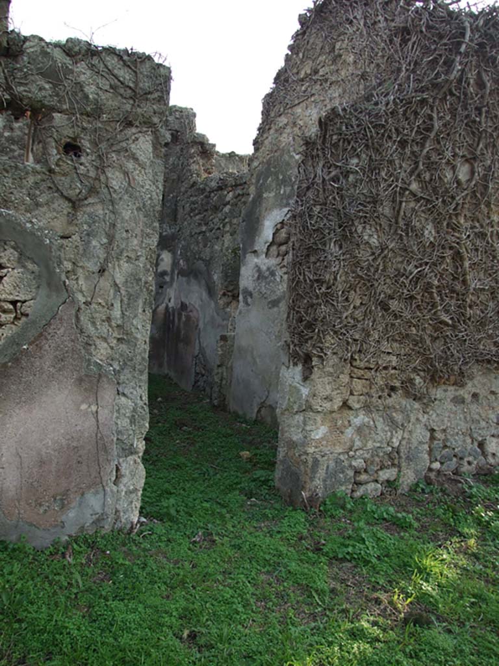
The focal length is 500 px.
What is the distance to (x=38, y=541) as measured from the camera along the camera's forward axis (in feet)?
8.68

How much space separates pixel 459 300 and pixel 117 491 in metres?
2.90

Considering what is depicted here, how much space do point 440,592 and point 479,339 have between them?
212 centimetres

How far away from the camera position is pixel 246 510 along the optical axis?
346 centimetres

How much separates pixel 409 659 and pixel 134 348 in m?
2.03

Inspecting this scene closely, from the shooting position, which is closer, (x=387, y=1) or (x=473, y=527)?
(x=473, y=527)

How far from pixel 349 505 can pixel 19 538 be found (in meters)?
2.11

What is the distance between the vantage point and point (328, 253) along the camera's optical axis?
3559mm

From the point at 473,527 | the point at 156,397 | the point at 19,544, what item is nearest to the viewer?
the point at 19,544

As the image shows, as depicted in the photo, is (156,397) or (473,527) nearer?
(473,527)

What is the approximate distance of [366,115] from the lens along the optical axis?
3590 mm

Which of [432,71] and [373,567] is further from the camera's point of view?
[432,71]

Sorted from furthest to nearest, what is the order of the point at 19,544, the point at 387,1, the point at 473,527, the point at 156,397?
the point at 156,397
the point at 387,1
the point at 473,527
the point at 19,544

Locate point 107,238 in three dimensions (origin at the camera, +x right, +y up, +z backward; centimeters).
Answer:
(-80, 53, -278)

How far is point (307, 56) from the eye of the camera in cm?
518

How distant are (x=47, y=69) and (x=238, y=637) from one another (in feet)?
9.65

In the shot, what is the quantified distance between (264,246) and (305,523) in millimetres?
3479

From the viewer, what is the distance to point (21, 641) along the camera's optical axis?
202cm

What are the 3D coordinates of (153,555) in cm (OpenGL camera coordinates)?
(-53, -122, -273)

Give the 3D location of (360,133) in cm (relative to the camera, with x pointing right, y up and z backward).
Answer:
(81, 144, -359)

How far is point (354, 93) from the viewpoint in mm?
4230

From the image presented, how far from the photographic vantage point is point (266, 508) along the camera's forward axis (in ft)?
11.5

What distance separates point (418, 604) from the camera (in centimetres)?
254
